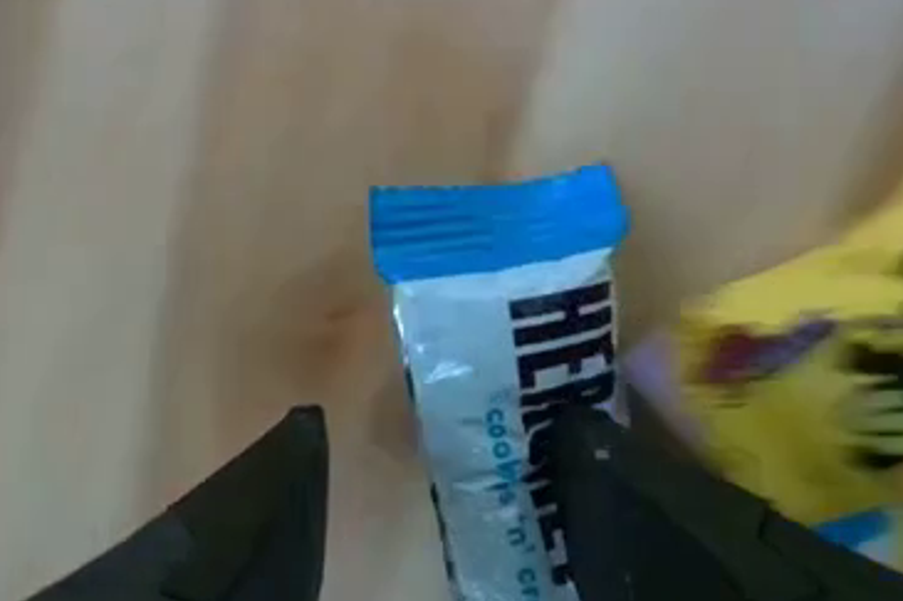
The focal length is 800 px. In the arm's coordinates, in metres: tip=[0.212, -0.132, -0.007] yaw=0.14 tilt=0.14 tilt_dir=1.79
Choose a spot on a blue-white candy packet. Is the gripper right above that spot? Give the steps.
Blue-white candy packet: pixel (493, 253)
Where the gripper would land: (444, 441)
Error right in the picture ≈ 0.005 m
Error up in the picture ≈ 0.027 m
Picture right, in the arm's axes = (cos(yaw), sin(yaw)) = (cos(0.14), sin(0.14)) = (0.990, 0.140)
Picture up, in the arm's axes = (-sin(yaw), cos(yaw)) = (-0.140, 0.990)
Move = error right × picture right + error up × picture up = 0.005 × (0.990, 0.140) + 0.027 × (-0.140, 0.990) = (0.001, 0.027) m
Goal = tip + move = (0.212, -0.132) + (0.001, 0.027) = (0.213, -0.105) m
Distance to move = √(0.001² + 0.027²) = 0.027 m
Lined up (within 0.02 m)? 0.027 ≥ 0.02, so no
